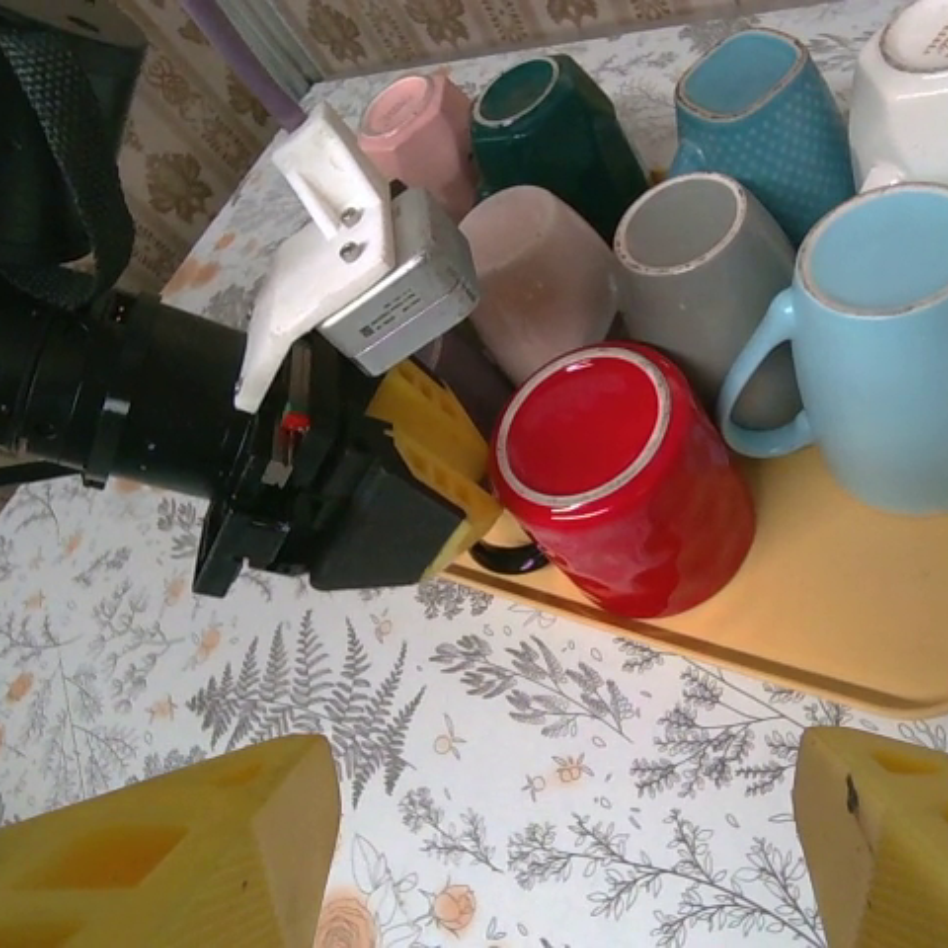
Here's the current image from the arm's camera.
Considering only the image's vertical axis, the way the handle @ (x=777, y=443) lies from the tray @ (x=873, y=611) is up.
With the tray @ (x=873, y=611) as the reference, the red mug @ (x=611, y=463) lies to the left in the picture.
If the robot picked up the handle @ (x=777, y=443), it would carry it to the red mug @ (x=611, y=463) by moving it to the left in the frame.
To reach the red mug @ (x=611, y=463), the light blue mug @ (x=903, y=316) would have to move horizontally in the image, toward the left.
